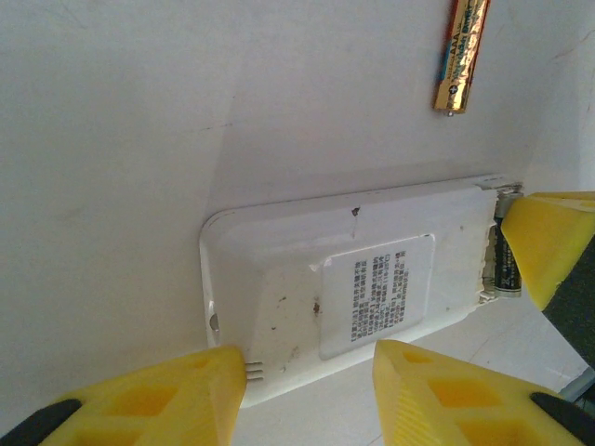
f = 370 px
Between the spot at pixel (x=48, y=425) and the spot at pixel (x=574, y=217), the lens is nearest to the spot at pixel (x=48, y=425).
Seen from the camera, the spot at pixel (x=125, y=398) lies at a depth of 3 in.
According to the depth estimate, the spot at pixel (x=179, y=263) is 4 in from the camera.
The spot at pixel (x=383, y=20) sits 4 in from the camera.
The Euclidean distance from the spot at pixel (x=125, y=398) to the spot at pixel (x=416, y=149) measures 4 in.
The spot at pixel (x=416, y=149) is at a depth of 5 in.
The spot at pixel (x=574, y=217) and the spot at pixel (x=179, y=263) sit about 4 in from each other.
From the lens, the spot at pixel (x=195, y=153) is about 3 in away.
